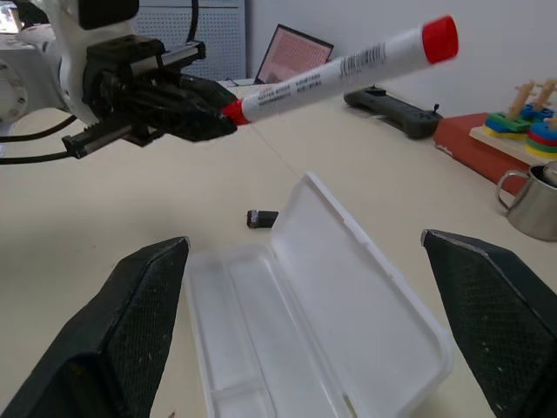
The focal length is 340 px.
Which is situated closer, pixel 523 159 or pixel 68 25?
pixel 68 25

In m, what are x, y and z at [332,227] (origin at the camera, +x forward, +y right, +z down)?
(0.280, 0.048, 0.014)

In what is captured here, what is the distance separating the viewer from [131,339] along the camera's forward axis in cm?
6.5

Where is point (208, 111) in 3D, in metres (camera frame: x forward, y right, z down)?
(0.196, -0.038, -0.057)

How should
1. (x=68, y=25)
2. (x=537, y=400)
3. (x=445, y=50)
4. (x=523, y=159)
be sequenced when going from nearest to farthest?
(x=537, y=400)
(x=445, y=50)
(x=68, y=25)
(x=523, y=159)

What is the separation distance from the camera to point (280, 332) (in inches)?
11.12

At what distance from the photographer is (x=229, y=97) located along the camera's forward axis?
8.24 inches

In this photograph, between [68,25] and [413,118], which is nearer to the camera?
[68,25]

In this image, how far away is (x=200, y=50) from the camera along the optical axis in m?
0.254

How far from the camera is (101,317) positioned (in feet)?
0.203

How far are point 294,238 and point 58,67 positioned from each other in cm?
22.9

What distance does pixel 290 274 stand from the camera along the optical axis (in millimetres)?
318

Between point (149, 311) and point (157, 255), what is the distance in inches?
0.55

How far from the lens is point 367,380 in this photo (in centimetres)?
22.8

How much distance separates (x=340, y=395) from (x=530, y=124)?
0.492 metres

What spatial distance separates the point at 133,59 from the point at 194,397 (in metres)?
0.232

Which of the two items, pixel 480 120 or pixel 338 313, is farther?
pixel 480 120

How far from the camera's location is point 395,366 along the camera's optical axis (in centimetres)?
21.2

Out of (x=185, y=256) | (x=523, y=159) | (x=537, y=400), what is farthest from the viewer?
(x=523, y=159)

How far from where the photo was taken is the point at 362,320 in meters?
0.241

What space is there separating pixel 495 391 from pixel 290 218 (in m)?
0.267

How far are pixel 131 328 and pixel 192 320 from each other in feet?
0.794

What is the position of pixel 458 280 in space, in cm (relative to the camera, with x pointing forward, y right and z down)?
(8.4, 4.5, 1.7)
